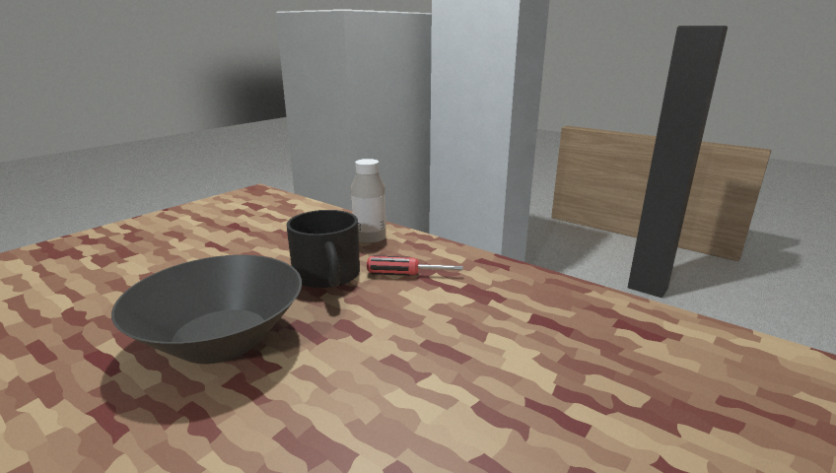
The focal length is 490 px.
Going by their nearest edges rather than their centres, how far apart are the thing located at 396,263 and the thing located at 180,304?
4.2 in.
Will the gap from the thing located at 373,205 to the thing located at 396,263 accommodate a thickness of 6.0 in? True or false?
False.
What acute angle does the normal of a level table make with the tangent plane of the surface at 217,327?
90°.
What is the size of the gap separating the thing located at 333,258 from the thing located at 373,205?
2.1 in.
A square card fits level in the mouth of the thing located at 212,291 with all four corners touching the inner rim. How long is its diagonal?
5.9 in.
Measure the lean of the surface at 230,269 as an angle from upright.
38°.
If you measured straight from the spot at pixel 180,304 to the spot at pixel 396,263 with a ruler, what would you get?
8.9 in.
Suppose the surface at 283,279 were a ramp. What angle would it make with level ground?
52°.
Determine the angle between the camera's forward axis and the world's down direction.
67°.
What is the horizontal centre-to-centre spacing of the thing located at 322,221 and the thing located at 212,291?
6.1 in.
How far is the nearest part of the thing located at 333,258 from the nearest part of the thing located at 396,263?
0.4 in.
